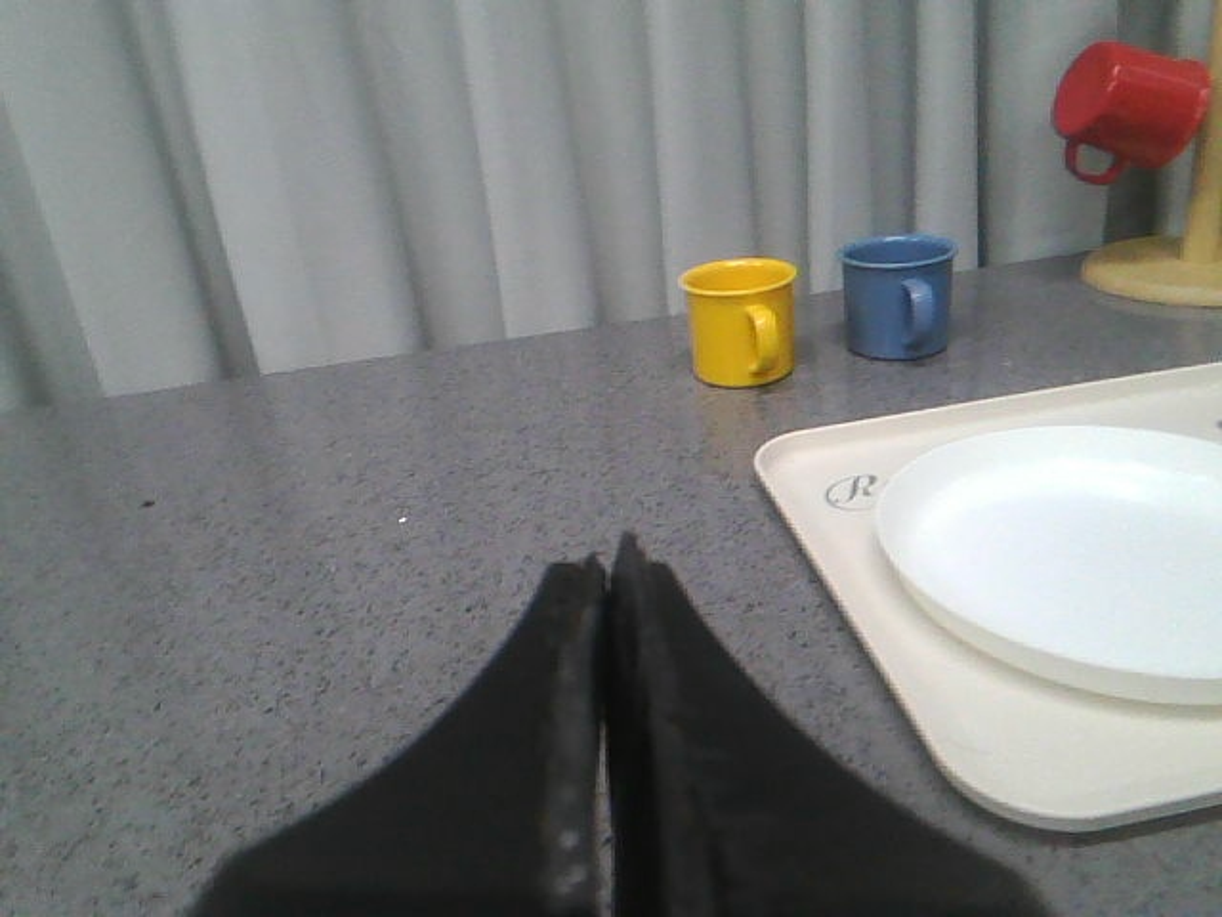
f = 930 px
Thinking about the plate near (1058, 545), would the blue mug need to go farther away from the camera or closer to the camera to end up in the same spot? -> closer
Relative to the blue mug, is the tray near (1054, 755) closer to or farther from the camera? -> closer
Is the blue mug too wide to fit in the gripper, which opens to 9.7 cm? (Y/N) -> N
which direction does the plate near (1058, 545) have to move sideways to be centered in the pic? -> left
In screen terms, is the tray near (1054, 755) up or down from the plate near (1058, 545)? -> down
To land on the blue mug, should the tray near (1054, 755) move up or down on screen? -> up
